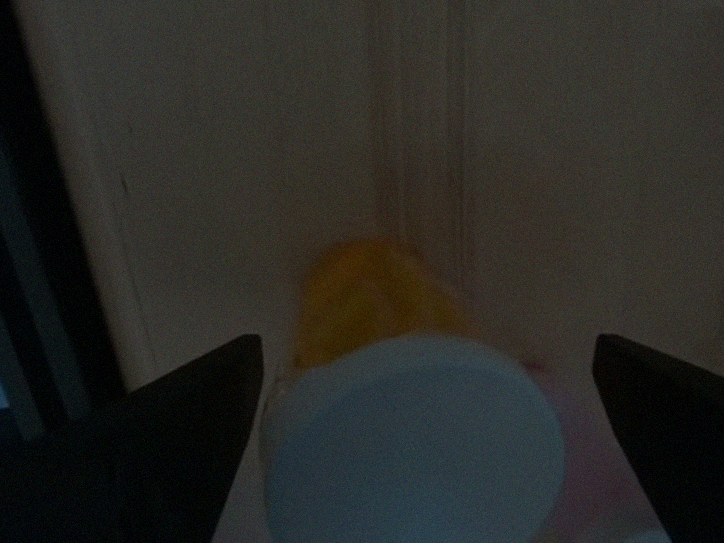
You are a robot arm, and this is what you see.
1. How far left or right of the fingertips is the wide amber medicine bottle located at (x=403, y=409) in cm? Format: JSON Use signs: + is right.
{"right_cm": -1.0}
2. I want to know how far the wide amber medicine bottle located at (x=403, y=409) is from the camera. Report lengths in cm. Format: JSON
{"answer_cm": 6.5}
